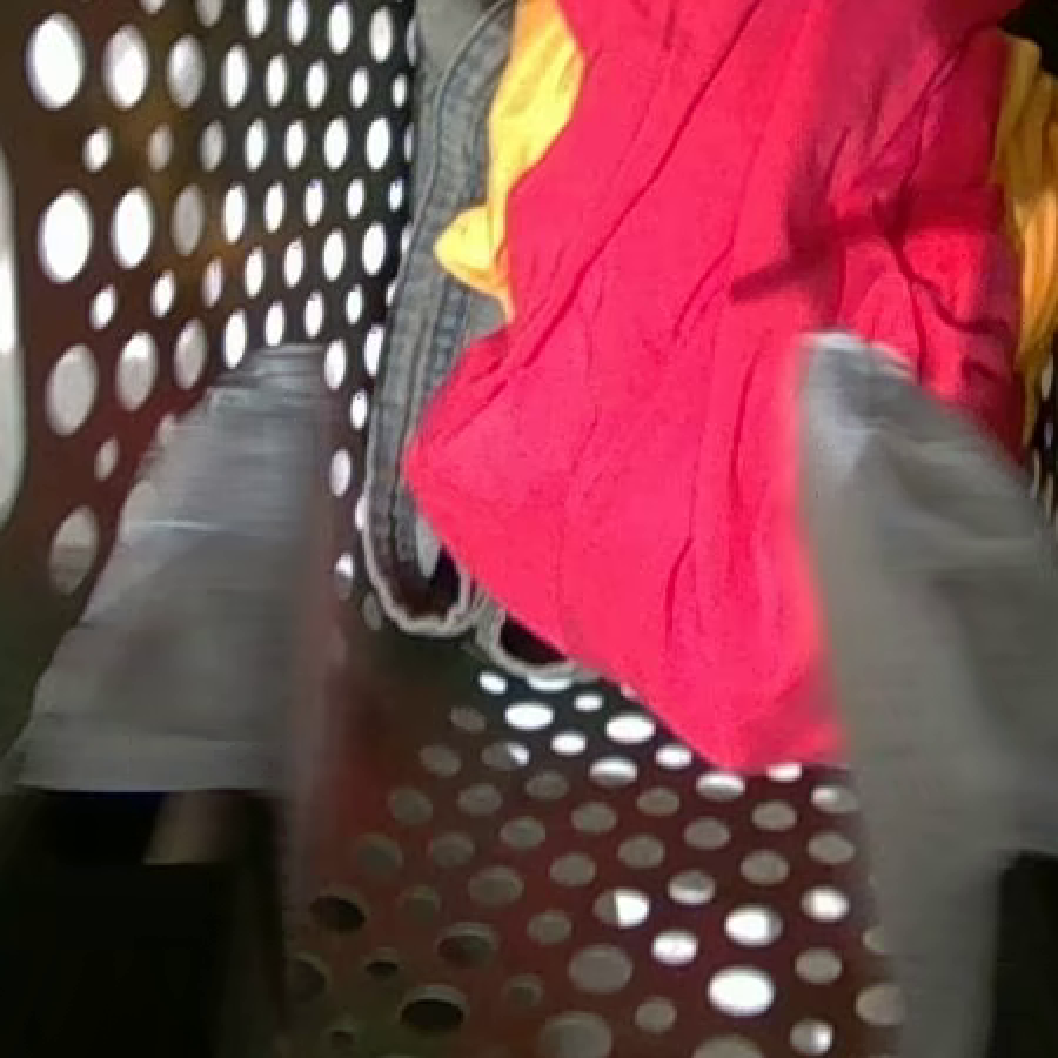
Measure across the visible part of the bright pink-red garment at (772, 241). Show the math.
Real span ≈ 14.5 cm
Edge pixels: (513, 197), (1014, 282)
Apparent span = √((1014 - 513)² + (282 - 197)²) = 508 px
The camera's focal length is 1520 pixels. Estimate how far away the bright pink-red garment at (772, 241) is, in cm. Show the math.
Distance from the camera = focal length · real span / apparent span = 1520 · 14.5 / 508 = 43.4 cm
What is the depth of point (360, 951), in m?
0.420
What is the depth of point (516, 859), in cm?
46.2
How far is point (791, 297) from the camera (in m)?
0.421
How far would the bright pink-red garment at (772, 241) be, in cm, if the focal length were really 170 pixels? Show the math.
Distance from the camera = focal length · real span / apparent span = 170 · 14.5 / 508 = 4.9 cm
